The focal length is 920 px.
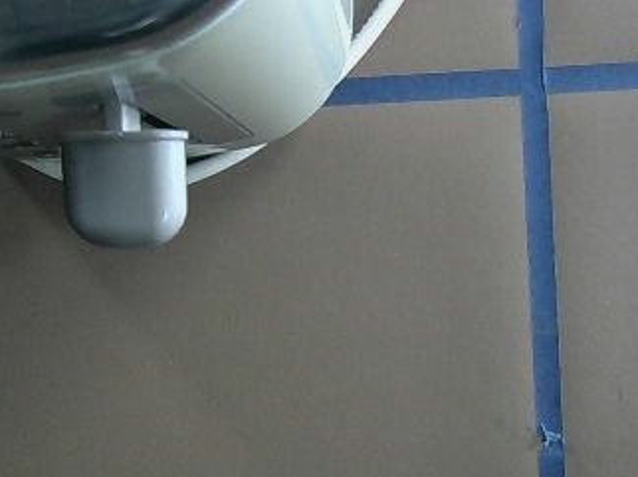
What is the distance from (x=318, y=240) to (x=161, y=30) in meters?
0.181

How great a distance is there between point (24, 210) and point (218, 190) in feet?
0.233

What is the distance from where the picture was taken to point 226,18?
0.568 ft

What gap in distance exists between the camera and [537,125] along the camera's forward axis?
33.6 cm

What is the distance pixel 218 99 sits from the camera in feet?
0.736

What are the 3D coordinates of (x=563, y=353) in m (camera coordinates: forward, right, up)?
(0.335, 0.091, -0.043)

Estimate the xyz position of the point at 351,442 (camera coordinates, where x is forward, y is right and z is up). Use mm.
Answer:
(340, 12, -76)

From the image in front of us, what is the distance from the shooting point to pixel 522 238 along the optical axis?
1.103 ft

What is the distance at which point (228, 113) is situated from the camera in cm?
24.4

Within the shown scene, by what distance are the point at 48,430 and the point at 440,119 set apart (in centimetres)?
18.5

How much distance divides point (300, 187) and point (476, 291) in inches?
2.98

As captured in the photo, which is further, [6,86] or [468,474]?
[468,474]

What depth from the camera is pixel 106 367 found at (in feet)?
1.141

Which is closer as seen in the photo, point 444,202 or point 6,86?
point 6,86

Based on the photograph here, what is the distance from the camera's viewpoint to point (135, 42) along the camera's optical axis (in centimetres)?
16.8

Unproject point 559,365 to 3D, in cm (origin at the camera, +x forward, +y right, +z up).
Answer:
(33.5, 9.0, -4.7)

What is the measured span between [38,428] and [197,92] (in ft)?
0.628

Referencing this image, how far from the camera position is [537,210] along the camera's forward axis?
13.23 inches

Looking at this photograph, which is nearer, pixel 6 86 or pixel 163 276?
pixel 6 86

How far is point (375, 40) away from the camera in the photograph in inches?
13.43

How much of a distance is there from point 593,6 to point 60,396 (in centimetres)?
24.3
